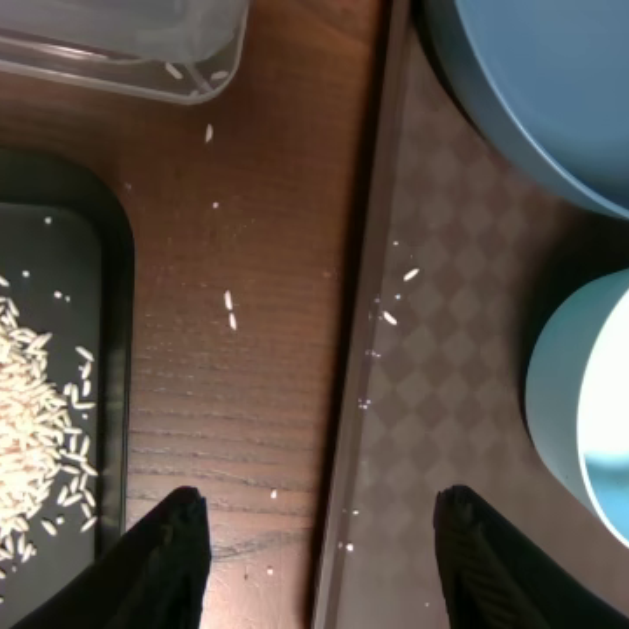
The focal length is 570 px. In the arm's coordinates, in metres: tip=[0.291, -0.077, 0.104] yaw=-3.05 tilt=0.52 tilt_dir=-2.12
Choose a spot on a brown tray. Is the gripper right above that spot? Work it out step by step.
Brown tray: pixel (505, 247)
Going straight down, the gripper lands at: (208, 393)
Gap right in the image ≈ 0.121 m
Gap up in the image ≈ 0.056 m
Image right, in the arm's axes = (cos(yaw), sin(yaw)) = (cos(-3.05), sin(-3.05)) = (-0.996, -0.091)
Image up, in the arm's axes = (-sin(yaw), cos(yaw)) = (0.091, -0.996)
Move = gap right · image right + gap up · image up = 0.121 · (-0.996, -0.091) + 0.056 · (0.091, -0.996) = (-0.115, -0.067) m
New position = tip + move = (0.291, -0.077) + (-0.115, -0.067) = (0.176, -0.144) m
Length of the move = √((-0.115)² + (-0.067)²) = 0.133 m
Lined up (within 0.02 m)? 0.133 ≥ 0.02, so no
